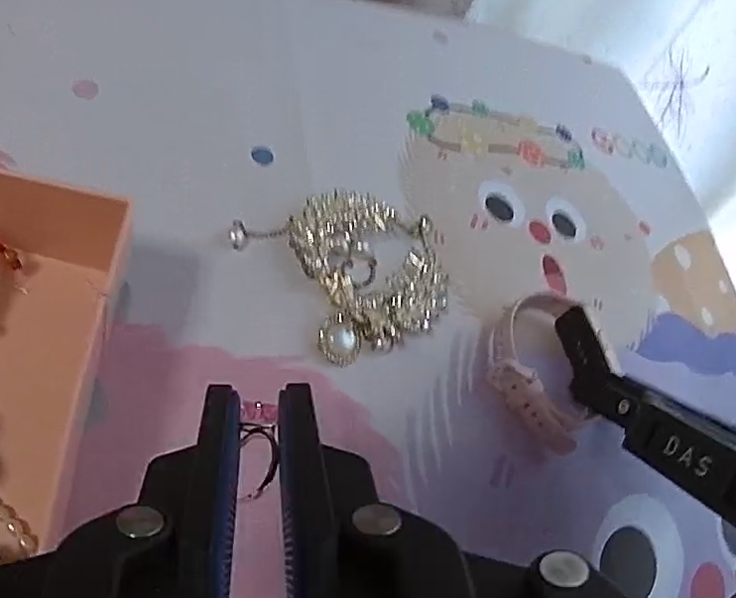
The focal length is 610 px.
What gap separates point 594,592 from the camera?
0.07m

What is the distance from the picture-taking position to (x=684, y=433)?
0.569 ft

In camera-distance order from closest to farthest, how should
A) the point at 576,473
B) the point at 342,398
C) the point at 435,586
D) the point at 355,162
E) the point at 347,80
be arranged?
the point at 435,586, the point at 342,398, the point at 576,473, the point at 355,162, the point at 347,80

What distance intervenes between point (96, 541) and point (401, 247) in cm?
21.9

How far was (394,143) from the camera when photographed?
31.2 cm

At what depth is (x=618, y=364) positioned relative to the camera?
0.989 ft

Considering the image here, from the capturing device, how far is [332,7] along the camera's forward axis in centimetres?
35.4

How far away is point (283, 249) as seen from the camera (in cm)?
25.4

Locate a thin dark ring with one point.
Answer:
(258, 455)

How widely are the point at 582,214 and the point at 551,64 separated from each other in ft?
0.48

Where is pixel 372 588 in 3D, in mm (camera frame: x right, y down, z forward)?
(2, 39, 77)

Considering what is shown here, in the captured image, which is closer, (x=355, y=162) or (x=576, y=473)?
(x=576, y=473)

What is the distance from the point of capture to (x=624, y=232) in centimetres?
35.8

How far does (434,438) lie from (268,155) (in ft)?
0.48

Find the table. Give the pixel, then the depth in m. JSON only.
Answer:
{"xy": [179, 88], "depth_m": 0.274}

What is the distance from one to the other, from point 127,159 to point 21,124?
0.173ft

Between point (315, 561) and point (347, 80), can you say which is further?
point (347, 80)

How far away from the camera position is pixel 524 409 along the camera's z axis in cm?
25.9

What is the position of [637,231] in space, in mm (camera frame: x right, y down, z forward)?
(174, -39, 364)
